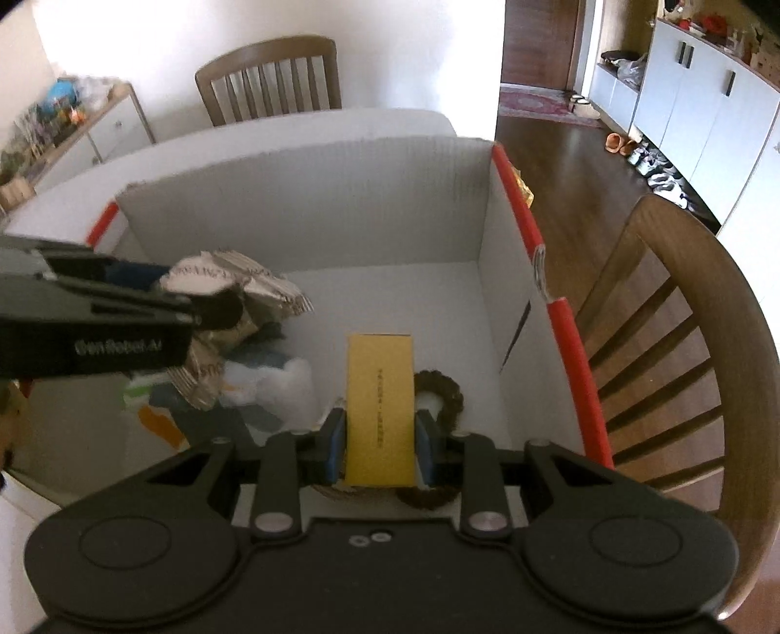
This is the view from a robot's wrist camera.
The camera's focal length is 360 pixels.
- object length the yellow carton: 62 millimetres
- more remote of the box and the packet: the box
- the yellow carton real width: 27 millimetres
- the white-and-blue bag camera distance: 170 millimetres
